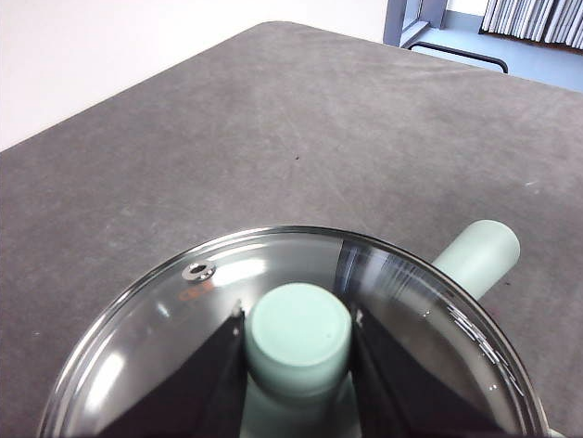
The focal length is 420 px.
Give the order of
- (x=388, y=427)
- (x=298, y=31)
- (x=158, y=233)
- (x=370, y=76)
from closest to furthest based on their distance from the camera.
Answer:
(x=388, y=427) < (x=158, y=233) < (x=370, y=76) < (x=298, y=31)

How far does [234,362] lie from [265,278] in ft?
0.291

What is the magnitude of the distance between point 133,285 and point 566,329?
1.069 feet

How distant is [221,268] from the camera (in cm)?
18.1

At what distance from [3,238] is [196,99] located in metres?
0.299

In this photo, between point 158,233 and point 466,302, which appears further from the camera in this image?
point 158,233

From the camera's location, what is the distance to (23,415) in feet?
0.910

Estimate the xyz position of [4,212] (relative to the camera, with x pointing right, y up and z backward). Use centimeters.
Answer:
(-28.1, 0.6, -41.9)

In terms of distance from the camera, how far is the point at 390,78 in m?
0.651

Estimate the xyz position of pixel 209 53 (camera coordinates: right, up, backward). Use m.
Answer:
(-0.135, 0.275, -0.704)

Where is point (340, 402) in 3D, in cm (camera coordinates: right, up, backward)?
(1.3, -5.0, -11.6)

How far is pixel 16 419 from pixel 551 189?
1.707ft

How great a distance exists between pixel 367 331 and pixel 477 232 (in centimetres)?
16.2

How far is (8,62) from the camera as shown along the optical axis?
1.527ft

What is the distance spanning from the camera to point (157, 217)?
1.363 ft

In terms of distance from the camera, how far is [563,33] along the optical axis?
2702 mm

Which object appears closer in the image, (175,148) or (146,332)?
(146,332)

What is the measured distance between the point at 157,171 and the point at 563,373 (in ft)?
1.369

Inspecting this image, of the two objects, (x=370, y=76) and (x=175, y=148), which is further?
(x=370, y=76)

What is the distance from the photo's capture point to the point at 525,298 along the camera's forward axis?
13.76 inches

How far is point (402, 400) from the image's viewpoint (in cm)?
7.4

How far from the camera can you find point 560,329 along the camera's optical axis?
32.8 centimetres

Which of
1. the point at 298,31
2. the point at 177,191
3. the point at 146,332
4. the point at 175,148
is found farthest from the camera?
the point at 298,31
